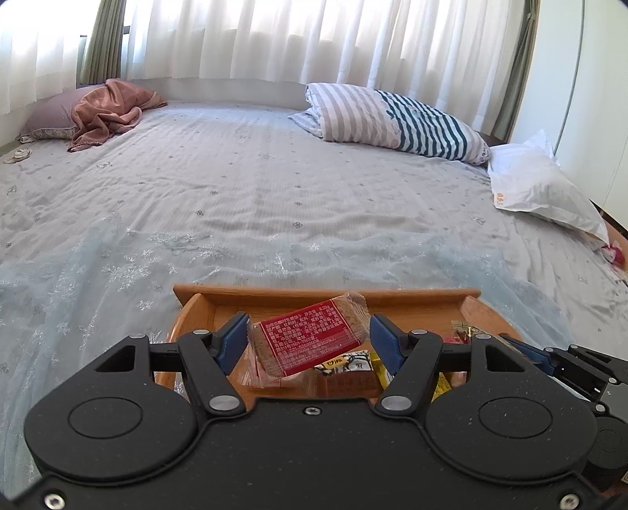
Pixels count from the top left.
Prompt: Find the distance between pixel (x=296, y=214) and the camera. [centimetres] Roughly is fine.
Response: 48 cm

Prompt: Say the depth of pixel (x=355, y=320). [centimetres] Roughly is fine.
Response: 16 cm

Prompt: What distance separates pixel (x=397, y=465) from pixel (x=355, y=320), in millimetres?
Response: 118 mm

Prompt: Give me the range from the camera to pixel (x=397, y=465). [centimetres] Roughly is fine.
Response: 4 cm

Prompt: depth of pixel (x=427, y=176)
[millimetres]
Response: 874 mm

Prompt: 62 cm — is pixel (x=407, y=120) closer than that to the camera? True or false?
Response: false

